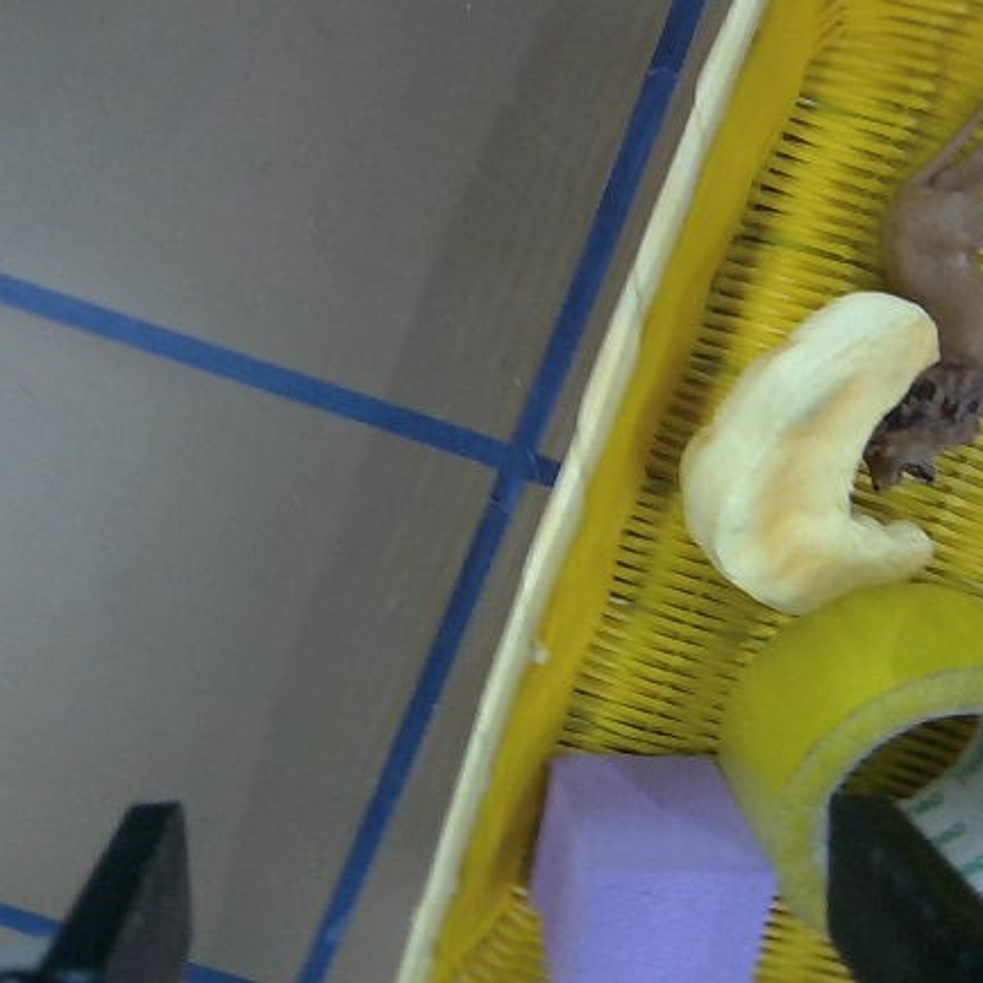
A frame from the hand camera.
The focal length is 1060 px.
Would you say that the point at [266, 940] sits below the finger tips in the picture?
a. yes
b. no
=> a. yes
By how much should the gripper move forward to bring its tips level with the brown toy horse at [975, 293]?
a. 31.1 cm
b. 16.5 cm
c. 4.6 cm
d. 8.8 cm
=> b. 16.5 cm
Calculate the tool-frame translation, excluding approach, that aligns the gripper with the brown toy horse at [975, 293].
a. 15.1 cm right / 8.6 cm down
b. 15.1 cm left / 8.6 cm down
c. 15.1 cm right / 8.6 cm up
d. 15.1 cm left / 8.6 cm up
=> c. 15.1 cm right / 8.6 cm up
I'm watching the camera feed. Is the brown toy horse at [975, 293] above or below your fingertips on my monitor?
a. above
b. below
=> a. above
